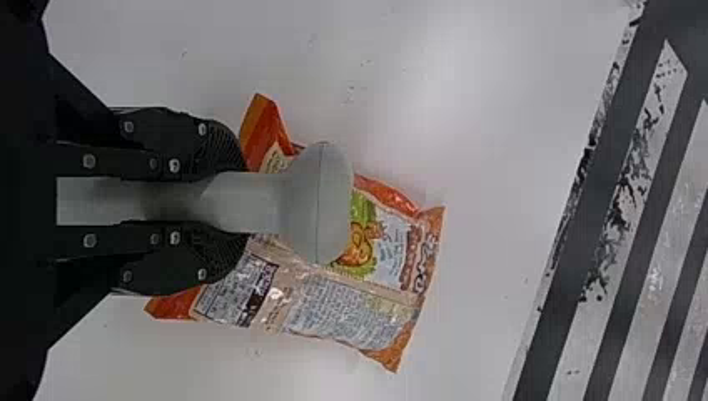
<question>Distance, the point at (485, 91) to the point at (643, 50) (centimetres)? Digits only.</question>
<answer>230.1</answer>
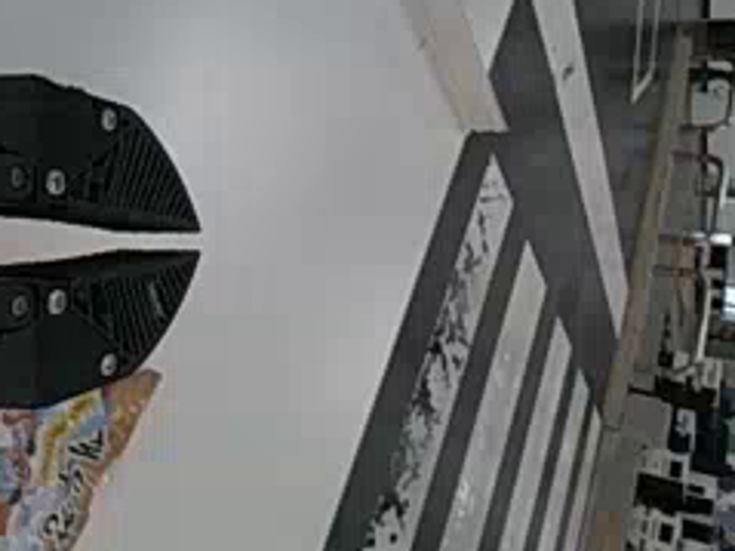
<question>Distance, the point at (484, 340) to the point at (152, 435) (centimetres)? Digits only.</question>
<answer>277.0</answer>
